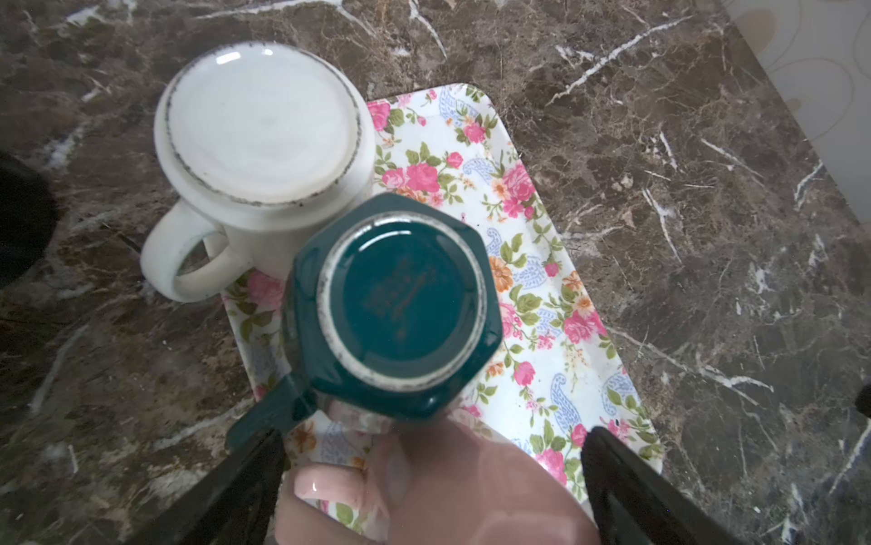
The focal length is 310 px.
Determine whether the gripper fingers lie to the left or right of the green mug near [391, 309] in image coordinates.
right

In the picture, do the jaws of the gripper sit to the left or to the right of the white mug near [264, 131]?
right

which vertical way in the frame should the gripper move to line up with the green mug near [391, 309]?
up

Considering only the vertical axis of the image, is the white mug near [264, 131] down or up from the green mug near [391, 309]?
up

